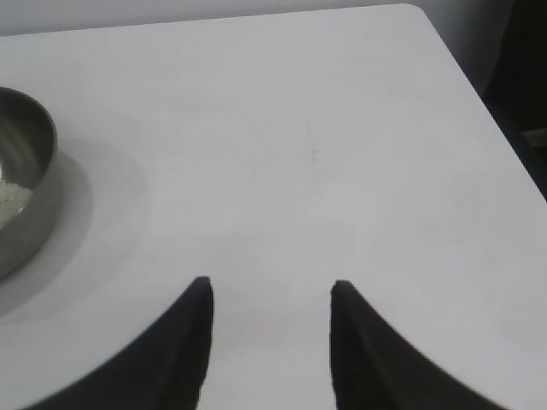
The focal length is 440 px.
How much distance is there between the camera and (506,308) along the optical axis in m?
0.340

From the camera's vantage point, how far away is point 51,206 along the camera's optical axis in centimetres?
36.7

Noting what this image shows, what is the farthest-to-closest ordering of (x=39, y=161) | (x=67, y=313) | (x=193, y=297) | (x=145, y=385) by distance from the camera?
(x=39, y=161), (x=67, y=313), (x=193, y=297), (x=145, y=385)

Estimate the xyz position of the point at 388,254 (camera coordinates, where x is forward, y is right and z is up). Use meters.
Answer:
(0.375, 0.096, -0.050)

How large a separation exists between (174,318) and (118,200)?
356mm

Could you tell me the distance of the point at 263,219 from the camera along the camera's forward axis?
0.404 meters

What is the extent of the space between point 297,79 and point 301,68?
0.021 metres

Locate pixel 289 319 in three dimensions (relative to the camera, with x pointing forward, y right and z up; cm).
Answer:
(34.1, 1.0, -9.7)

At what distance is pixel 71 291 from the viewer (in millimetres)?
365

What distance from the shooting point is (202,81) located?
1.771ft

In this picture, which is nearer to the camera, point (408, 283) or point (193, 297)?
point (193, 297)

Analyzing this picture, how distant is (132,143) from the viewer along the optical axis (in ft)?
1.559

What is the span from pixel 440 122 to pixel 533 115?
34.1cm

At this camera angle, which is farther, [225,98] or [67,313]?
[225,98]

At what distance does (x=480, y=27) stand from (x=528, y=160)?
26.9 centimetres

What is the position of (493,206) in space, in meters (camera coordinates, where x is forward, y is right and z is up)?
(0.403, 0.198, -0.010)

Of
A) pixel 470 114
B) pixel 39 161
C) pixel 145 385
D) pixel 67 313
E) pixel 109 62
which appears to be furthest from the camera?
pixel 109 62

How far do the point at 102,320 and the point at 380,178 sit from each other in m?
0.277

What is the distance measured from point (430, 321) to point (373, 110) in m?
0.248

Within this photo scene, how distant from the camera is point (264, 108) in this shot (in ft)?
1.652

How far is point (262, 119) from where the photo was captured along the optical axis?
0.492m

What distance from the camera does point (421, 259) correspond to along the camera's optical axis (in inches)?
14.58

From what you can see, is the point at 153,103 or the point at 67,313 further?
the point at 153,103
